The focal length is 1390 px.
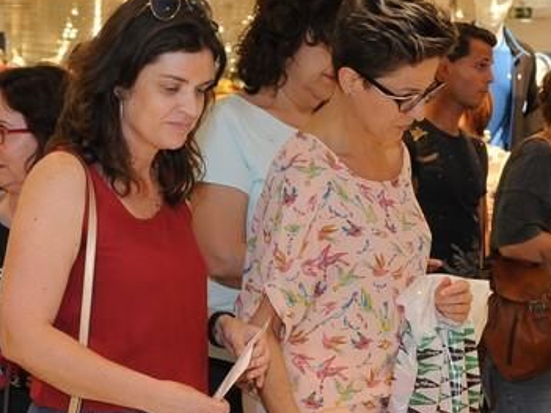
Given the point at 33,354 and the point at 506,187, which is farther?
the point at 506,187

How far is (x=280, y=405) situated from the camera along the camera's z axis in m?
2.54

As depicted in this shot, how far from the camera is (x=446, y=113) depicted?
4498mm

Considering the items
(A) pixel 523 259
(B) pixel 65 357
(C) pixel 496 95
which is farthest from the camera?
(C) pixel 496 95

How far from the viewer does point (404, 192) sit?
9.32 ft

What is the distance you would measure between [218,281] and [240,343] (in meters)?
0.49

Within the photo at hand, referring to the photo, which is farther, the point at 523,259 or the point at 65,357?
the point at 523,259

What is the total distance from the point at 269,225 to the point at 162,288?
1.36 feet

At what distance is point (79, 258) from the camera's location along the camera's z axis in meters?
2.25

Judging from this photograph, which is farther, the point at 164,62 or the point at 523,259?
the point at 523,259

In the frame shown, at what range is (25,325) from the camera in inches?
85.1

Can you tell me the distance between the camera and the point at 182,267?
2.38 m

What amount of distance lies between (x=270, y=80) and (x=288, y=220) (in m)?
0.67

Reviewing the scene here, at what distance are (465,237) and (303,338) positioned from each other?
1.75 m

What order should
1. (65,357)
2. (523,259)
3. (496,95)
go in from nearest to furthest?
(65,357), (523,259), (496,95)

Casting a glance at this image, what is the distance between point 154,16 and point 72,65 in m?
0.22

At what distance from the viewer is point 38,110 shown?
305 centimetres

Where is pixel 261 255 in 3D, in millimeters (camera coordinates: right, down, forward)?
(-28, 95, 2709)

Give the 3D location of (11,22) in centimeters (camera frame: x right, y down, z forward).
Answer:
(-591, -412, 3107)

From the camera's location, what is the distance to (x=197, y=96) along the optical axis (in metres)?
2.34

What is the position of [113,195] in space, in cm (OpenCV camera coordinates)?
(-27, -2, 230)

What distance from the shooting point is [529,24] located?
25.1m

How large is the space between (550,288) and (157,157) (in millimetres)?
1905
